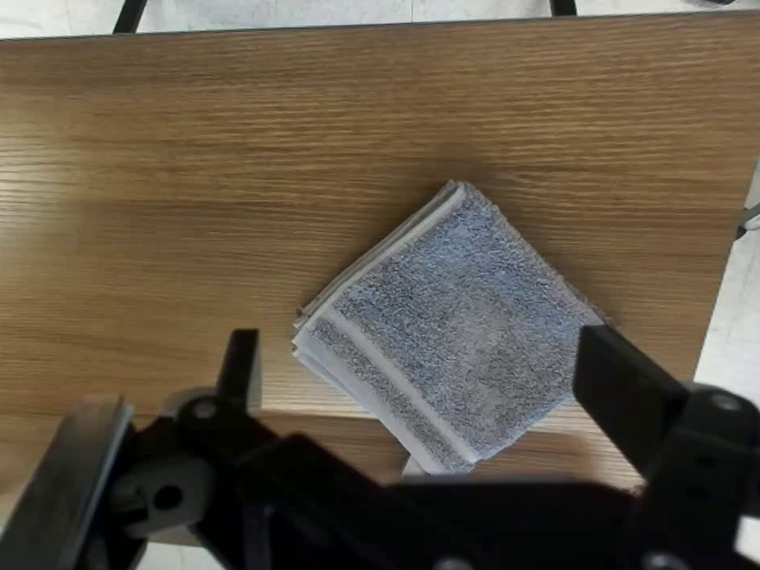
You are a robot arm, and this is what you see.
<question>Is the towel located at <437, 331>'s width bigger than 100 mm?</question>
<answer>yes</answer>
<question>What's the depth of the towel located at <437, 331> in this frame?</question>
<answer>Estimated at 42 cm.</answer>
